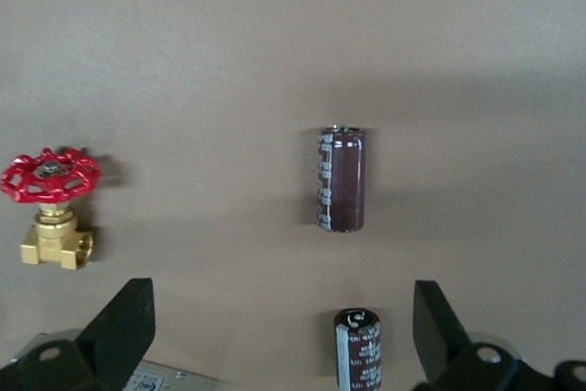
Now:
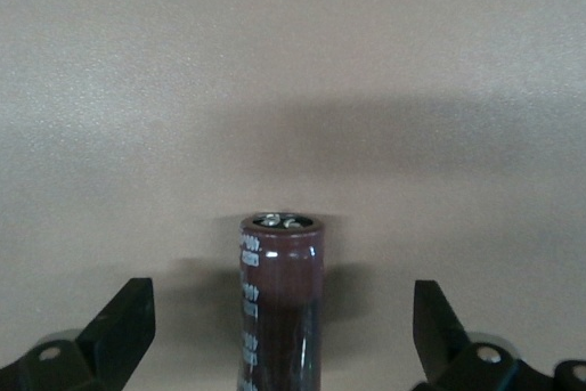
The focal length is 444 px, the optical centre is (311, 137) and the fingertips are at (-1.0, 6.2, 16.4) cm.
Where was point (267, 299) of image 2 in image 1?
[336, 169]
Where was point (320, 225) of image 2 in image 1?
[364, 130]
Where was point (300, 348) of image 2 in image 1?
[354, 197]
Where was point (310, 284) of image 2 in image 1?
[359, 162]
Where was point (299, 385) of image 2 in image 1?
[353, 217]
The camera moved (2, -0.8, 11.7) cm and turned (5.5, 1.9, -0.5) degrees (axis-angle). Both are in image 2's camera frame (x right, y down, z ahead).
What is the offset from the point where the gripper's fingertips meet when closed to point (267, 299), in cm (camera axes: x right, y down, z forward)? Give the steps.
Match in image 1: (336, 169)
Lens distortion: small
Corrected for the turn = (336, 169) rotated by (-5.5, -1.9, 0.5) degrees = (321, 212)
Disparity in y = 212 - 299 = -87 px
Pixels from centre = 212 - 137 = 75 px
Depth = (focal length * move down - pixels from centre * move ahead) / disparity = (444 * (-0.8) - 75 * 11.7) / (-87) = (-355.2 - 877.5) / (-87) = -1232.7 / (-87) = 14.2 cm
Right of the camera = (x - centre x) * depth / focal length = (267 - 311) * 14.2 / 444 = -1.4 cm
Down from the camera = (y - centre y) * depth / focal length = (299 - 137) * 14.2 / 444 = 5.2 cm
Offset = (right, down, depth) - fingertips = (-1.4, 5.2, 14.2) - (-1.0, 6.2, 16.4) = (-0.4, -1.0, -2.2) cm
If I closed now, would that point be between the fingertips? maybe
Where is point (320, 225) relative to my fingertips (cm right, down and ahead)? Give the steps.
Match in image 1: (364, 130)
Lens distortion: small
Corrected for the turn = (364, 130) rotated by (-5.5, -1.9, 0.5) degrees = (349, 173)
Disparity in y = 173 - 225 = -52 px
Pixels from centre = 173 - 137 = 36 px
Depth = (focal length * move down - pixels from centre * move ahead) / disparity = (444 * (-0.8) - 36 * 11.7) / (-52) = (-355.2 - 421.2) / (-52) = -776.4 / (-52) = 14.9 cm
Right of the camera = (x - centre x) * depth / focal length = (320 - 311) * 14.9 / 444 = 0.3 cm
Down from the camera = (y - centre y) * depth / focal length = (225 - 137) * 14.9 / 444 = 3.0 cm
Offset = (right, down, depth) - fingertips = (0.3, 3.0, 14.9) - (-1.0, 6.2, 16.4) = (1.3, -3.2, -1.5) cm
If I closed now, would that point be between the fingertips? no
